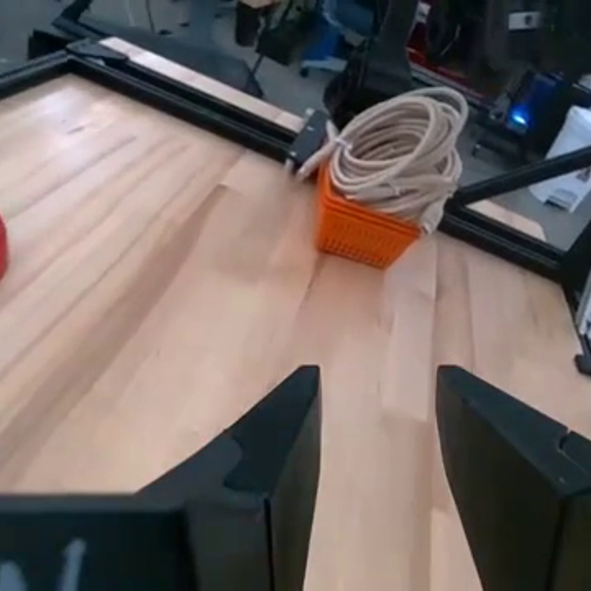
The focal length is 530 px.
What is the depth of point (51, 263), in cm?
42.7
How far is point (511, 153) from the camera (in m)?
4.067
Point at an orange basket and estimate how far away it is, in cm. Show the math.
Position in the image: (360, 235)
Opposite edges: (316, 204), (398, 257)
Apparent size = √((398 − 316)² + (257 − 204)²) = 98 px
Physical size ≈ 10.7 cm
Distance from the camera = focal length × physical size ÷ apparent size = 530 × 10.7 ÷ 98 = 57.9 cm
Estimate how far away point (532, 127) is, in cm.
396.4
